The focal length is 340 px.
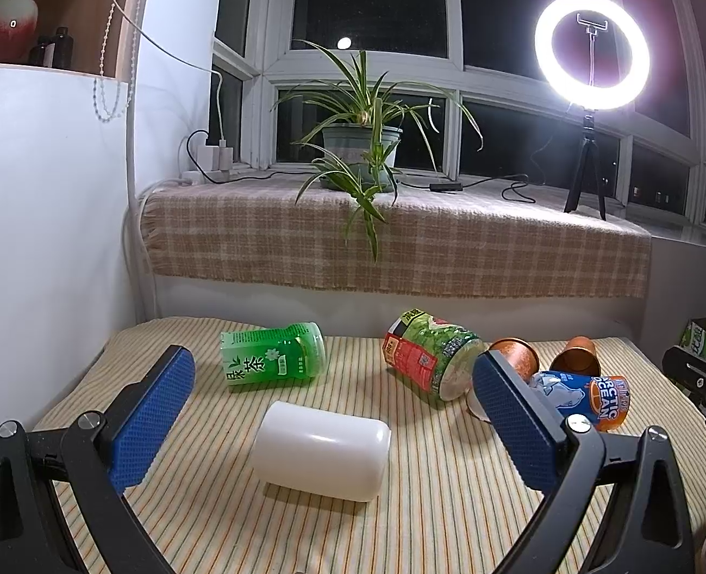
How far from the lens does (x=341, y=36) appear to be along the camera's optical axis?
0.979 metres

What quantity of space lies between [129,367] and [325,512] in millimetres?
301

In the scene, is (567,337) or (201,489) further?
(567,337)

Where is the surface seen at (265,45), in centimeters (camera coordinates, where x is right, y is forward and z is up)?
(-30.8, 95.3, 87.3)

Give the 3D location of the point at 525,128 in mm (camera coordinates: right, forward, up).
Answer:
(710, 1105, 613)

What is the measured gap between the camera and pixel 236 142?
1053 mm

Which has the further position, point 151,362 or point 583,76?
point 583,76

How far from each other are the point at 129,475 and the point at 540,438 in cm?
10.2

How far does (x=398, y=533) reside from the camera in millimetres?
210

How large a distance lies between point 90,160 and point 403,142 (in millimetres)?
1053

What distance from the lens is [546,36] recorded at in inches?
17.99

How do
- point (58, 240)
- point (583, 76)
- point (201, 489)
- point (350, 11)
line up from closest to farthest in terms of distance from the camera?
point (201, 489)
point (58, 240)
point (583, 76)
point (350, 11)

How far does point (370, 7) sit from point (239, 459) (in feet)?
4.522

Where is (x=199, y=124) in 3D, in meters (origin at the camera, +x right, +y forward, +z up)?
(-0.346, 0.636, 0.363)

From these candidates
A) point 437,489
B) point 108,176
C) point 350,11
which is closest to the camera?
point 437,489

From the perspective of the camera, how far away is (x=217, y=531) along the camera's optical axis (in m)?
0.193

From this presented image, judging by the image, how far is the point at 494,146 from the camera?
3.738ft

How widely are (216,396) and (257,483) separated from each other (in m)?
0.129

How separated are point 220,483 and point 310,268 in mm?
326

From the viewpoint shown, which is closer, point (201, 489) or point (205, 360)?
point (201, 489)

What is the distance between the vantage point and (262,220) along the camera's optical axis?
0.462 meters

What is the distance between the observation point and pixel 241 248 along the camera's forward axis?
479 mm

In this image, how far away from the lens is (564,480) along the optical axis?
0.169 feet
